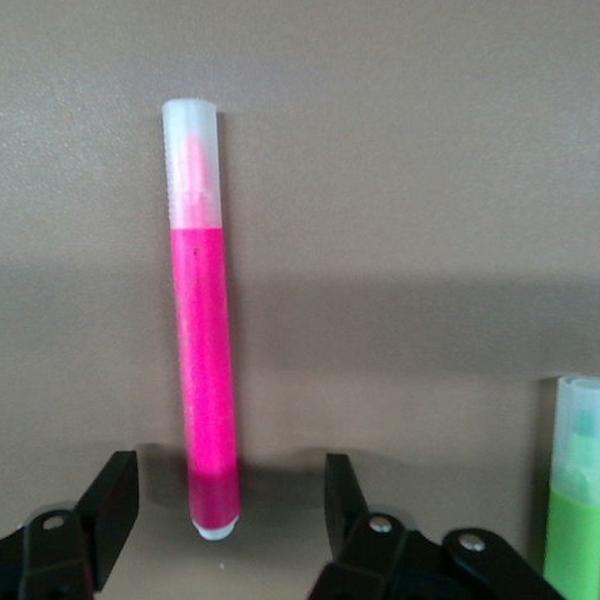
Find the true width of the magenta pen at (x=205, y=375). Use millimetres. The magenta pen at (x=205, y=375) measures 15 mm across.
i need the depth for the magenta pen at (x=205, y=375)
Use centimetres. The distance from the camera to the magenta pen at (x=205, y=375) is 14.3 cm.
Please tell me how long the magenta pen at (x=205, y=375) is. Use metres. The overall length of the magenta pen at (x=205, y=375) works out to 0.131 m.
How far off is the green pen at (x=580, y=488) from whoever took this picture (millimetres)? Relative to the camera, the green pen at (x=580, y=488) sits at a depth of 143 mm.
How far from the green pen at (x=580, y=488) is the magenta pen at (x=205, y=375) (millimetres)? The direct distance between the magenta pen at (x=205, y=375) and the green pen at (x=580, y=488) works out to 117 mm.
